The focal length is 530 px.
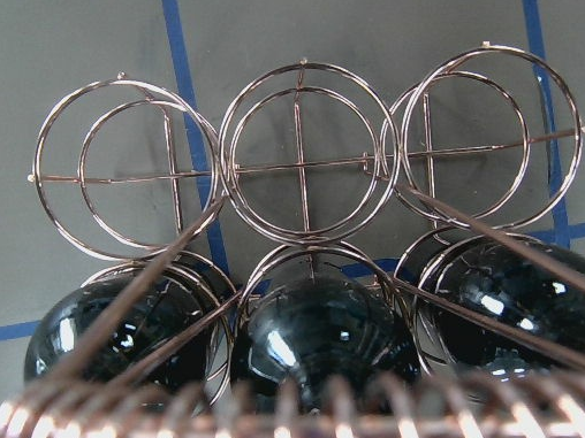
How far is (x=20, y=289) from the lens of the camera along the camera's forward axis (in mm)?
370

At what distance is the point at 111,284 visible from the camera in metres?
0.217

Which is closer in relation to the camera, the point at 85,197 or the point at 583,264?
the point at 583,264

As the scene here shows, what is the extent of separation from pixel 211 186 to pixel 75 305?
0.535 feet

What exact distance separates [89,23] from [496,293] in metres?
0.306

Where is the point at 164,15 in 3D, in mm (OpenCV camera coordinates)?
(-85, -135, 355)

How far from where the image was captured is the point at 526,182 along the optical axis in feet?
1.186

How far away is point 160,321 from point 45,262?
0.200 metres

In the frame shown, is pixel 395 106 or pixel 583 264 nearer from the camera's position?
pixel 583 264

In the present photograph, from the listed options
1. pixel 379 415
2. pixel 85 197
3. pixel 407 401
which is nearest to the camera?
pixel 407 401

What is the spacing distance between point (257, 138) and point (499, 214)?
0.173 m

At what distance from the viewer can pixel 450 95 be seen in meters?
0.357

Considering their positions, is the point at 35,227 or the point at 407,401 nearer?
the point at 407,401

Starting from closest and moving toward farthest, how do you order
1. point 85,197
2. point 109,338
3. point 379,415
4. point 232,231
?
point 379,415 → point 109,338 → point 85,197 → point 232,231

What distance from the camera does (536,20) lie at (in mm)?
353

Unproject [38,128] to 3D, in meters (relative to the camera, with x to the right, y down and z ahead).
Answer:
(-0.171, -0.061, 0.361)

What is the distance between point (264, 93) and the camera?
1.174 ft

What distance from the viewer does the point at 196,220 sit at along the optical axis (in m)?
0.331

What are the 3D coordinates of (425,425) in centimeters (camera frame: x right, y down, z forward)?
(1.8, 2.8, 7.1)

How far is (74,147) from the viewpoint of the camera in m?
0.362

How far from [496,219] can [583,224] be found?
0.060 m

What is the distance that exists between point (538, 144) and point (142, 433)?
369 millimetres

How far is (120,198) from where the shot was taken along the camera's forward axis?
1.197 ft
